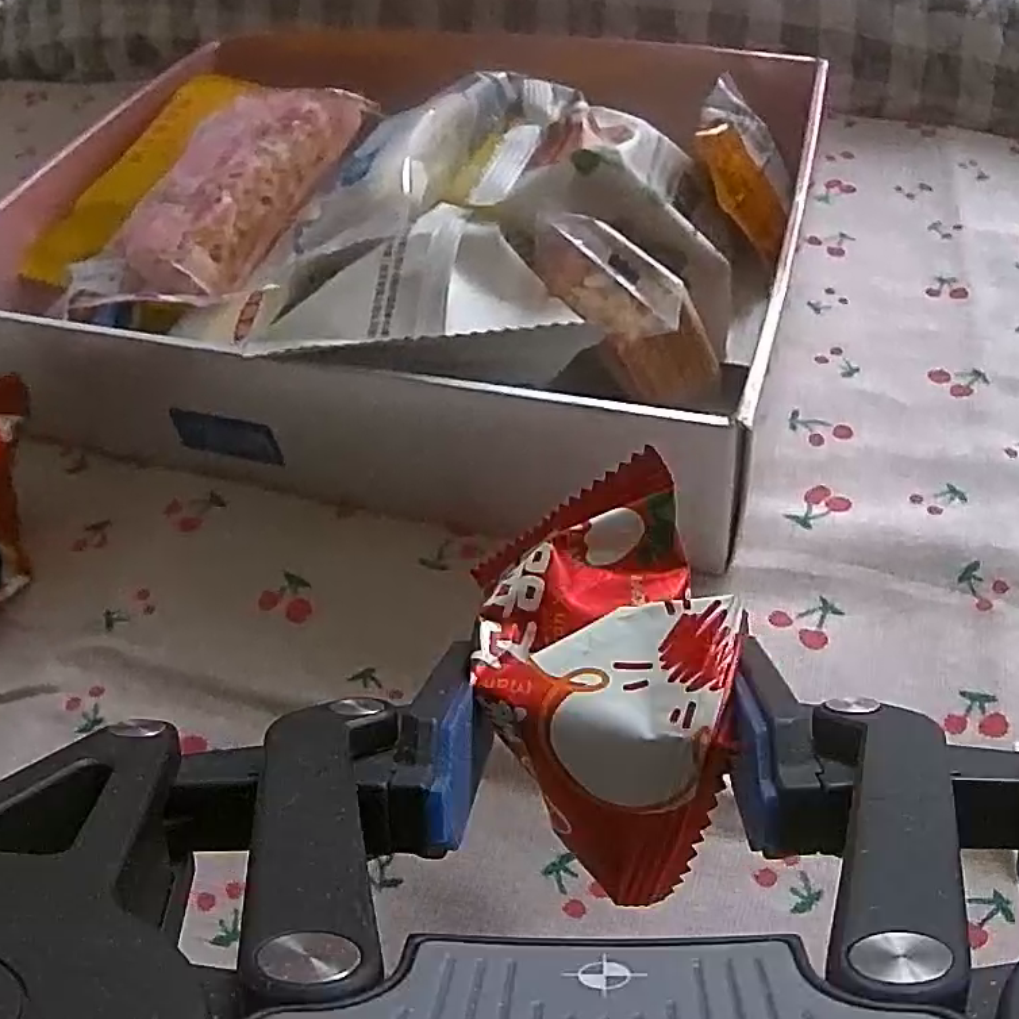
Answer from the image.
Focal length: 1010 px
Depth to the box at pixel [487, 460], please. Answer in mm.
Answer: 221 mm
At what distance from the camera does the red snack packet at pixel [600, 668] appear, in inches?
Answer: 4.8 in
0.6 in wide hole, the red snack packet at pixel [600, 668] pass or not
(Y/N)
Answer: N
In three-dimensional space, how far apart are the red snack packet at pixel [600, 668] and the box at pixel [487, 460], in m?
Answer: 0.104 m
